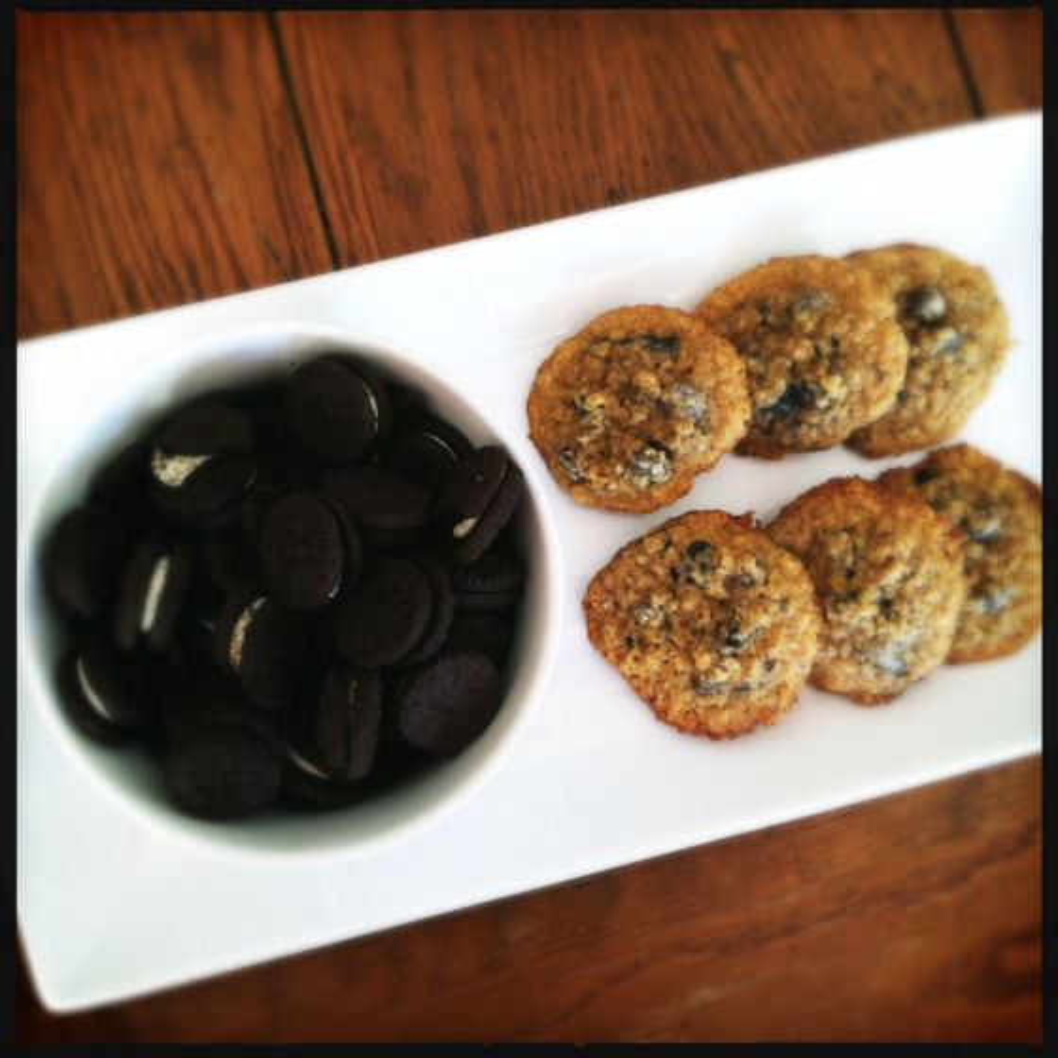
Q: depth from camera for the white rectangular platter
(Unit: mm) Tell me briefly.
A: Roughly 372 mm from the viewpoint.
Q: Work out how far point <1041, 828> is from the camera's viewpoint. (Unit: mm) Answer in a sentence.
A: Its depth is about 427 mm.
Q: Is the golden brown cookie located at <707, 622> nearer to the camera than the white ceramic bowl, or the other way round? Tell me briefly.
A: The white ceramic bowl.
